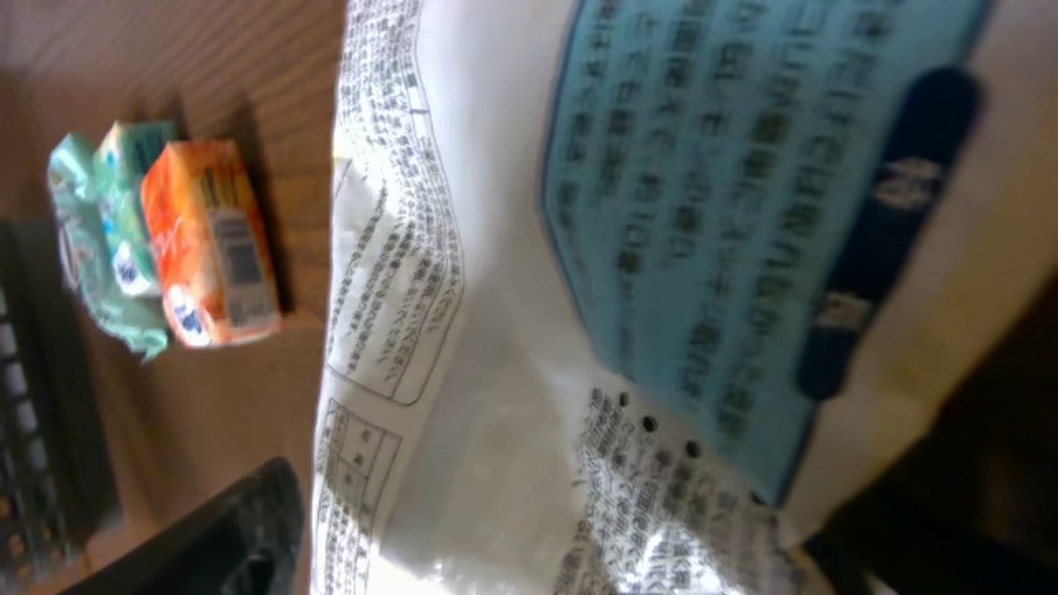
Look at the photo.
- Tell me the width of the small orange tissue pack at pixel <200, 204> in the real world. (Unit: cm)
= 4.0
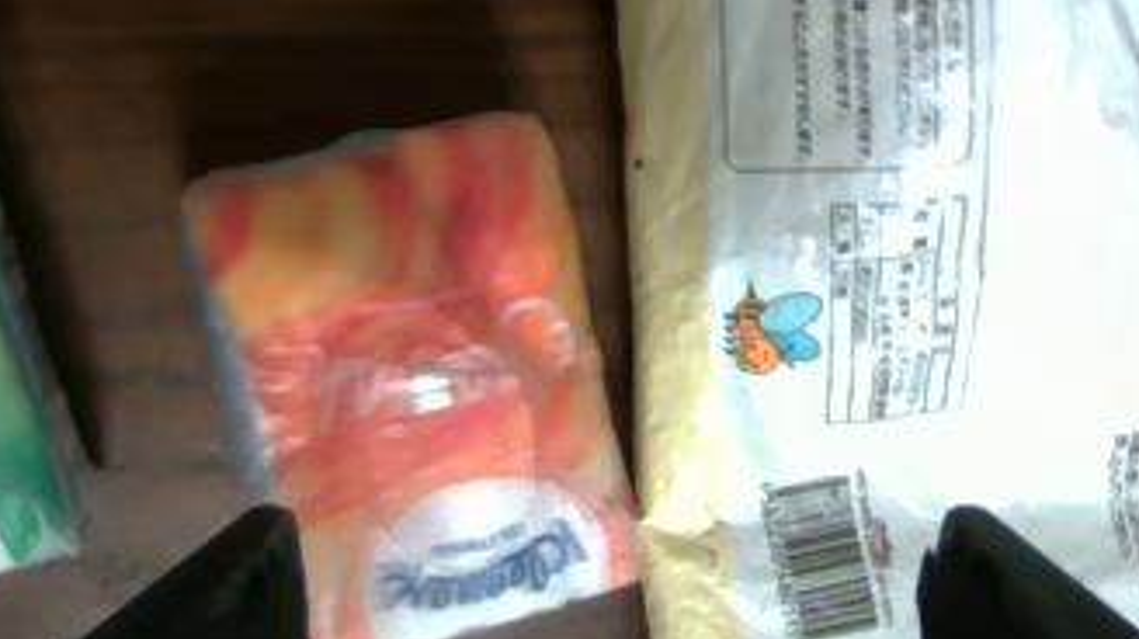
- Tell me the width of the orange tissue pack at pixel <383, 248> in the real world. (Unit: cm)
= 5.0
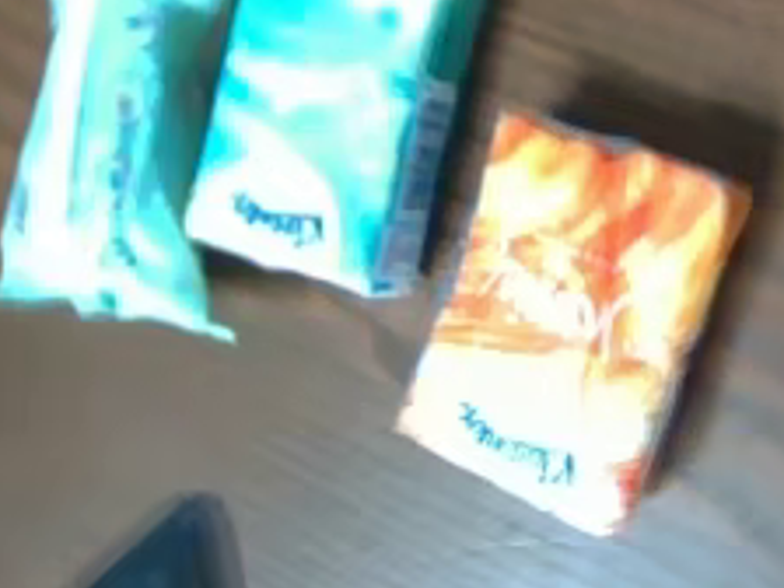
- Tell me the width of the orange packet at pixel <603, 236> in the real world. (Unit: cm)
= 5.1
